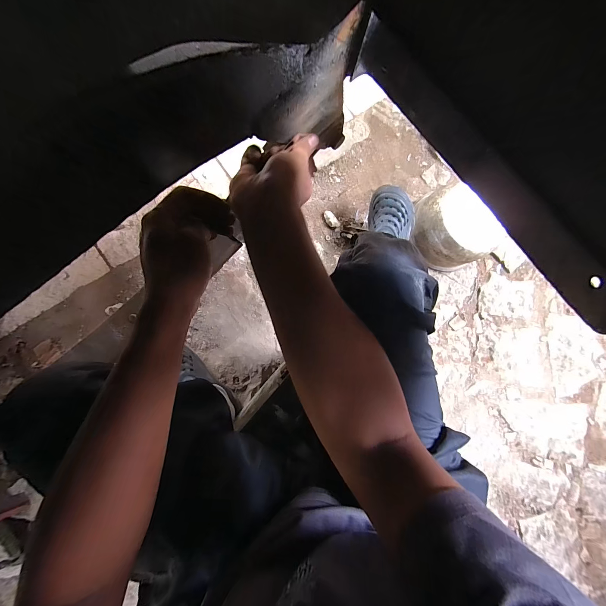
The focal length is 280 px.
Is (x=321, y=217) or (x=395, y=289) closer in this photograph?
(x=395, y=289)

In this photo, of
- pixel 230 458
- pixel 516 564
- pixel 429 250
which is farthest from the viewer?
pixel 429 250

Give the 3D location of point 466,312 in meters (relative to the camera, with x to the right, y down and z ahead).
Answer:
(0.484, 0.027, 0.814)

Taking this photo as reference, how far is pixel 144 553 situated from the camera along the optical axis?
0.291 meters

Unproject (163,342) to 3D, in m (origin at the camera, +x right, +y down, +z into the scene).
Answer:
(-0.124, 0.035, 0.246)

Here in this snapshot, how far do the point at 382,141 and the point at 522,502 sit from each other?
3.611ft

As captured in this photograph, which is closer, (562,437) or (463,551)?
(463,551)

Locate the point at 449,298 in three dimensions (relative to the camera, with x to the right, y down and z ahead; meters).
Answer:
(0.431, -0.015, 0.810)

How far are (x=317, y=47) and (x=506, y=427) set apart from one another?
0.976 metres

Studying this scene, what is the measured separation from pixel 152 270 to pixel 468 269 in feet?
2.771

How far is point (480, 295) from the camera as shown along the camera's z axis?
0.812 meters

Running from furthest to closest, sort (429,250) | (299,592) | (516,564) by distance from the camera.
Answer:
(429,250) > (299,592) > (516,564)

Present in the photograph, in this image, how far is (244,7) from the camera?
0.278 metres

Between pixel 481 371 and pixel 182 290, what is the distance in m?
0.858

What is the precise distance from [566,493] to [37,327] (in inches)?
59.30

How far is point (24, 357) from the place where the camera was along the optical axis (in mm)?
703

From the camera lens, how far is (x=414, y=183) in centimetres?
81.7

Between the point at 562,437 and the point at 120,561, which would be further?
the point at 562,437

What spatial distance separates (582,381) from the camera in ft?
2.642

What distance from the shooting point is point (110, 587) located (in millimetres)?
223

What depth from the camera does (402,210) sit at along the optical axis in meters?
0.680

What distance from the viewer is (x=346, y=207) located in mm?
794

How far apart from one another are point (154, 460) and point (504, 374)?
2.962 feet
